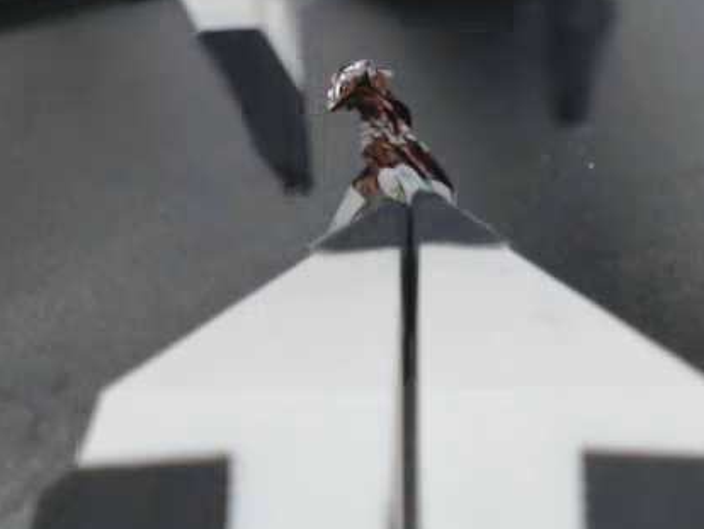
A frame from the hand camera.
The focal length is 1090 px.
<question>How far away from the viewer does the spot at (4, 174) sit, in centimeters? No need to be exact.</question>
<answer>Its depth is about 52 centimeters.</answer>
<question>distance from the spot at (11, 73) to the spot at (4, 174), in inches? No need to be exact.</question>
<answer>Straight line: 3 inches.</answer>
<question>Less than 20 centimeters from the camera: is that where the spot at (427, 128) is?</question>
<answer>no</answer>
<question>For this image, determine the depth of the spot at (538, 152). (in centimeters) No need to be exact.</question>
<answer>I'd estimate 44 centimeters.</answer>
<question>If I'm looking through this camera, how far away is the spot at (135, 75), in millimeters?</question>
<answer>Close to 536 millimeters.</answer>
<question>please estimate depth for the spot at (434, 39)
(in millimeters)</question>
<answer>I'd estimate 499 millimeters.</answer>
